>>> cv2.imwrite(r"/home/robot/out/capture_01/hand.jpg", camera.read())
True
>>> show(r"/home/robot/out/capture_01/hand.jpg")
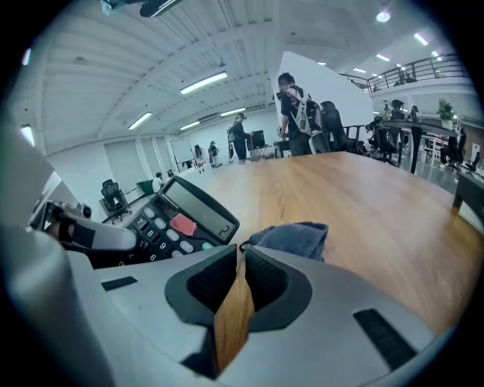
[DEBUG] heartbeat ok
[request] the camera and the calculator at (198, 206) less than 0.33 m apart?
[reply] Yes
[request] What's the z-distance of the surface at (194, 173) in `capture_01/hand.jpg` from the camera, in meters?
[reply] Approximately 2.90 m
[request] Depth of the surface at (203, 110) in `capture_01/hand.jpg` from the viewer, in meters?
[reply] Approximately 4.36 m
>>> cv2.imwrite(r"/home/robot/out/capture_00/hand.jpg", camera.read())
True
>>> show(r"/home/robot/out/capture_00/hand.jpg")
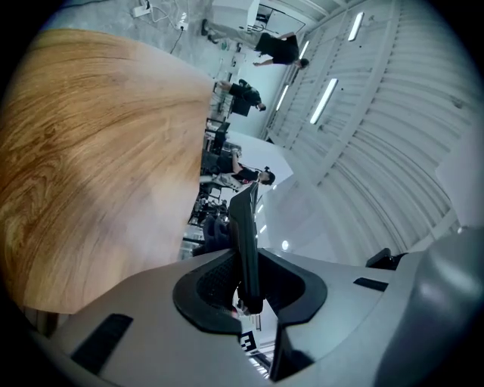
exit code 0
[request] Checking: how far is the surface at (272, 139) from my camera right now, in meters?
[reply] Approximately 4.55 m
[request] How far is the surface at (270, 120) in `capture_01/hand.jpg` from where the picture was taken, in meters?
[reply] Approximately 4.94 m
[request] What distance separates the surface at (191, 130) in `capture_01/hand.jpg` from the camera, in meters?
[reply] Approximately 5.21 m
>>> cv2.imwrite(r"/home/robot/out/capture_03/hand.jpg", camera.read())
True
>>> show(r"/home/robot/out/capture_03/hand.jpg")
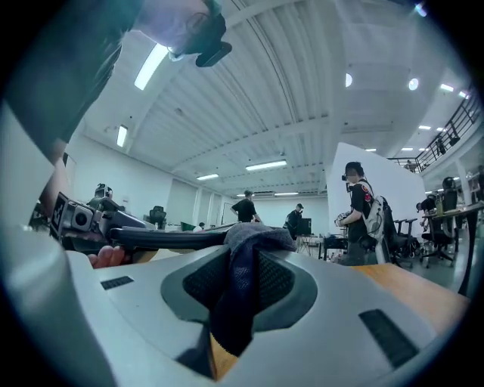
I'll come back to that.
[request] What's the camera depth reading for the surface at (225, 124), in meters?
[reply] Approximately 2.24 m
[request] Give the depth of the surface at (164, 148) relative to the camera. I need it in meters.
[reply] Approximately 3.16 m
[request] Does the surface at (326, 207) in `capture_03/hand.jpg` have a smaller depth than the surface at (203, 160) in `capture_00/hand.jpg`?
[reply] No
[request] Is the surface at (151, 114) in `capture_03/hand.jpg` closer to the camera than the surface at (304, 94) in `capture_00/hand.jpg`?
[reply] Yes
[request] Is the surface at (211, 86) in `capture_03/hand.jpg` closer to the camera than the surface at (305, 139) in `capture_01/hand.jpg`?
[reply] No
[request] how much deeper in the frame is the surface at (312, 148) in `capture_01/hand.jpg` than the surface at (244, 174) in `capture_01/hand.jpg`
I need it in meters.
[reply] Approximately 0.63 m
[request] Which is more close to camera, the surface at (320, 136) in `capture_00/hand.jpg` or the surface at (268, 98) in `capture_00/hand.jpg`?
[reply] The surface at (320, 136) in `capture_00/hand.jpg`
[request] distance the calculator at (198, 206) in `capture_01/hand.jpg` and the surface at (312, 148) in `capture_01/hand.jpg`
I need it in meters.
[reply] Approximately 1.52 m
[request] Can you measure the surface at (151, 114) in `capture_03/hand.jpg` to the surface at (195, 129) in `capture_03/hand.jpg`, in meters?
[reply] Approximately 1.07 m
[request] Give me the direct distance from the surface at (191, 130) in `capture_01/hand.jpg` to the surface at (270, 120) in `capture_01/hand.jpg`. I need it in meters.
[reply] Approximately 4.02 m
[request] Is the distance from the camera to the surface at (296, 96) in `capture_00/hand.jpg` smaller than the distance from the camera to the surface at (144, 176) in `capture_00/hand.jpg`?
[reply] No
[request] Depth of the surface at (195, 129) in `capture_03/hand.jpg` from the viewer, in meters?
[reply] Approximately 2.40 m
